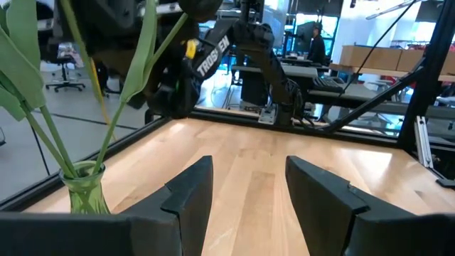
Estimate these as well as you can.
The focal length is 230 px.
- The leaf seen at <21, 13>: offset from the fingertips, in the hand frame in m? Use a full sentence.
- For the tool tip to get to the leaf seen at <21, 13>, move it 0.149 metres to the left, 0.077 metres up and 0.073 metres forward.
